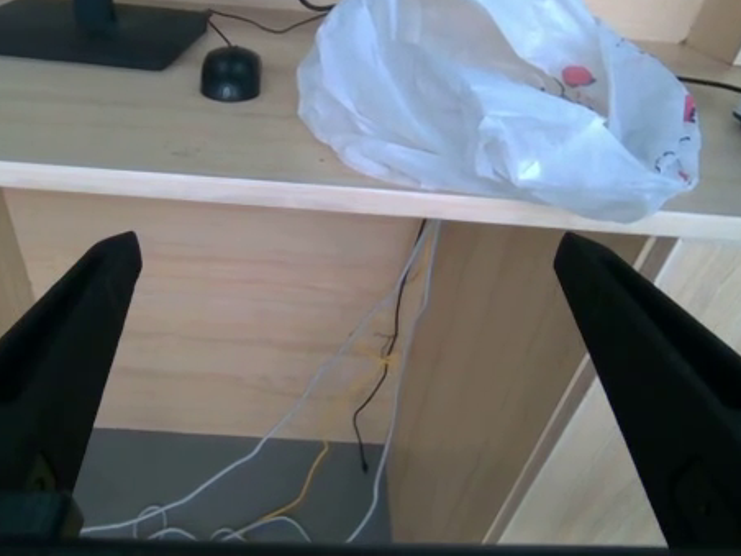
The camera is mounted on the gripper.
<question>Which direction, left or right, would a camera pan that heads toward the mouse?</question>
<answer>Left</answer>
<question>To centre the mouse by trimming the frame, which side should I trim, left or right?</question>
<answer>Right</answer>
